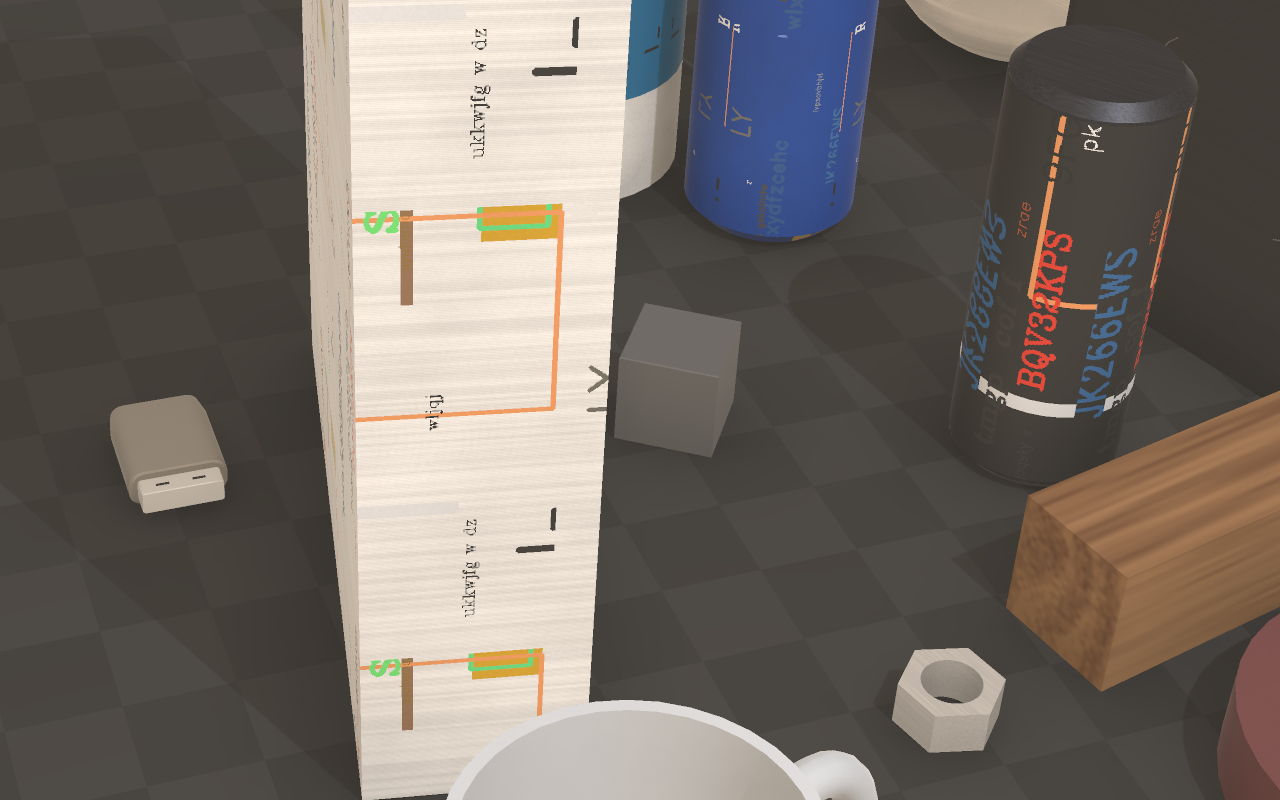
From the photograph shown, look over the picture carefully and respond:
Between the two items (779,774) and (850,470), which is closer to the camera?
(779,774)

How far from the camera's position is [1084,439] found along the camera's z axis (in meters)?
0.719

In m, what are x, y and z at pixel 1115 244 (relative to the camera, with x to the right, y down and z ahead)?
(0.134, -0.044, 0.676)

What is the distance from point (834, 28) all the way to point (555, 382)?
0.279 metres

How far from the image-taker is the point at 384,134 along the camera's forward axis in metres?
0.496

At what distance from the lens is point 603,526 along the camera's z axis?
0.706m

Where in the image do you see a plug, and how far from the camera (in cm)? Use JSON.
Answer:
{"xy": [168, 453], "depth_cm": 70.3}

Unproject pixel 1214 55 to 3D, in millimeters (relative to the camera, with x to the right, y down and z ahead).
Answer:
(178, -107, 743)

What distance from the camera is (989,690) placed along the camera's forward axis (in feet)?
2.097

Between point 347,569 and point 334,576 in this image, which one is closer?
point 347,569

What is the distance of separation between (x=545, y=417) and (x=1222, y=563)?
0.218m

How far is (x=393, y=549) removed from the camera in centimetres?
56.4

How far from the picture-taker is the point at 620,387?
72.8cm

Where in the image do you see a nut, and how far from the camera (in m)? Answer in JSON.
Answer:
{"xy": [954, 683], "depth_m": 0.653}

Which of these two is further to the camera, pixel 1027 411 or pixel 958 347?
pixel 958 347

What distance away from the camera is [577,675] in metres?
0.599

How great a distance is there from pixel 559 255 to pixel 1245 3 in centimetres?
30.0

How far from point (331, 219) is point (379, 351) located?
3.05 inches

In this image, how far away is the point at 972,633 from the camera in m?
0.678
